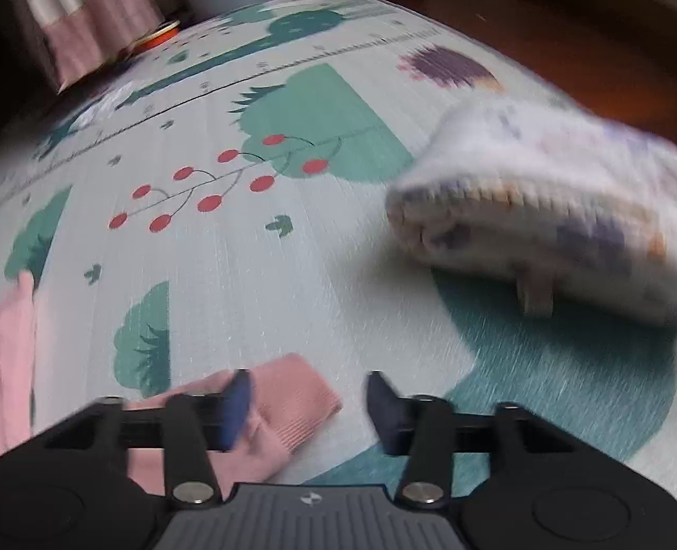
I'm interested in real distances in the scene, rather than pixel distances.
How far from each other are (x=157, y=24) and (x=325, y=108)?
0.71 metres

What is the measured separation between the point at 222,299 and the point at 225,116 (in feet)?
0.98

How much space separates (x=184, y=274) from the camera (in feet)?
0.96

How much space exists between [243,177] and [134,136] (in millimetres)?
271

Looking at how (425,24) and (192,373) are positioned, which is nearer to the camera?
(192,373)

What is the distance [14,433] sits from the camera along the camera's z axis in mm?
218

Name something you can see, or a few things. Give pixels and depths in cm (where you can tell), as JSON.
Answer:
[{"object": "pink hem", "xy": [93, 11], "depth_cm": 59.5}, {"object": "folded white printed cloth", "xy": [554, 225], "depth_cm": 19.1}, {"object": "brown wooden floor", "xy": [591, 32], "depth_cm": 55.5}, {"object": "ribbed cuff", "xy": [297, 399]}]

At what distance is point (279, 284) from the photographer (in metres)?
0.27

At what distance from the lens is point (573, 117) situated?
0.770 ft

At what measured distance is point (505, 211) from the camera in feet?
0.66

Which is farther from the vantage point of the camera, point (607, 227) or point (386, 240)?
point (386, 240)

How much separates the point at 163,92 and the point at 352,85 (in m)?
0.37

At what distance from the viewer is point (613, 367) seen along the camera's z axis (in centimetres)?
18.9

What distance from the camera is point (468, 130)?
0.24 metres

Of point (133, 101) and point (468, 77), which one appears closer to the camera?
point (468, 77)

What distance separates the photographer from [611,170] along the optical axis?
188mm

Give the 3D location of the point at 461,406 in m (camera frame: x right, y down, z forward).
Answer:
(0.067, 0.070, 0.196)

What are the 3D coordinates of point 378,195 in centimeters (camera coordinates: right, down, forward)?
(3.2, -6.4, 31.3)
